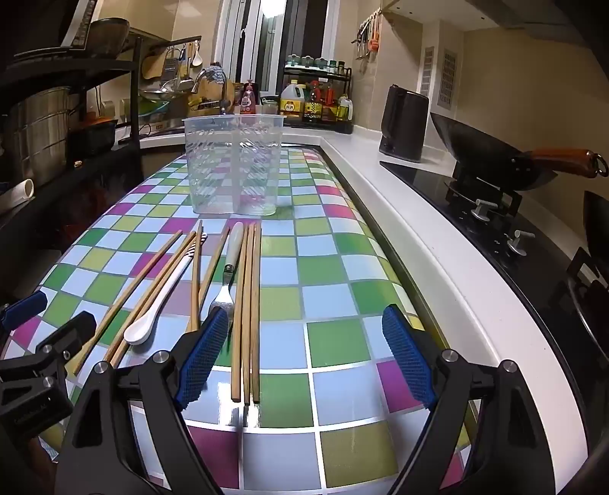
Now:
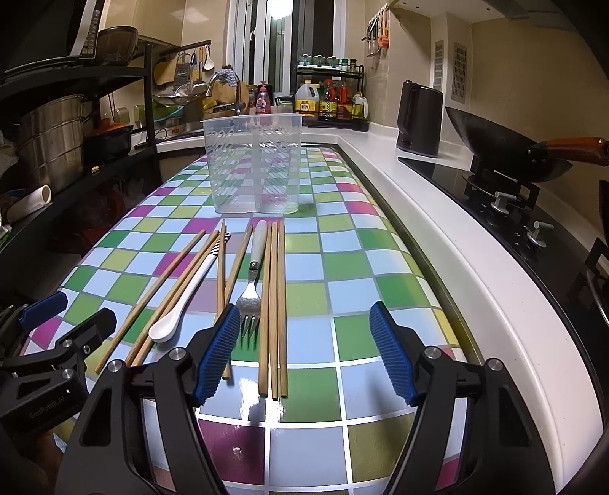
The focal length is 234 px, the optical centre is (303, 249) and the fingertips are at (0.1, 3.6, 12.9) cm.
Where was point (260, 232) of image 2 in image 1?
[236, 234]
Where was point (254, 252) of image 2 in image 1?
[230, 254]
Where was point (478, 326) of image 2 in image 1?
[453, 333]
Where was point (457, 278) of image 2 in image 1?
[433, 286]
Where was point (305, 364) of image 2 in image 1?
[277, 370]
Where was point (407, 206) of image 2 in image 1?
[386, 211]
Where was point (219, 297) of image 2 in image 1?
[193, 300]
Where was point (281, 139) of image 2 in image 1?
[259, 139]
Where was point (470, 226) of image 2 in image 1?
[449, 233]
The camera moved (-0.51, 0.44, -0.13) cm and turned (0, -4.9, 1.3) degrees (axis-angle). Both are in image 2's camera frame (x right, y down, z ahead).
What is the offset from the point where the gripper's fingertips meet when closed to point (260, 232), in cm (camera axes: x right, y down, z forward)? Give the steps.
In image 1: (236, 234)
Lens distortion: small
Corrected for the turn = (236, 234) rotated by (0, 4.9, -1.3) degrees = (257, 236)
Disparity in y = 236 - 232 = 4 px, too small to triangulate
Depth ~ 30.1 cm
Right of the camera ~ -5.7 cm
Down from the camera ~ -2.2 cm
Offset = (right, down, depth) - fingertips = (-5.7, -2.2, 30.1) - (0.1, 3.6, 12.9) = (-5.8, -5.8, 17.2) cm
Between the fingers? no
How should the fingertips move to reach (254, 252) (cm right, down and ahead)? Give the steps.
In image 1: (230, 254)
Lens distortion: small
Corrected for the turn = (230, 254) rotated by (0, 4.9, -1.3) degrees = (252, 255)
Disparity in y = 255 - 252 = 3 px, too small to triangulate
Depth ~ 26.4 cm
Right of the camera = (x - centre x) * depth / focal length = (254 - 303) * 26.4 / 234 = -5.5 cm
Down from the camera = (y - centre y) * depth / focal length = (252 - 249) * 26.4 / 234 = 0.3 cm
Offset = (right, down, depth) - fingertips = (-5.5, 0.3, 26.4) - (0.1, 3.6, 12.9) = (-5.6, -3.3, 13.5) cm
Between the fingers? no
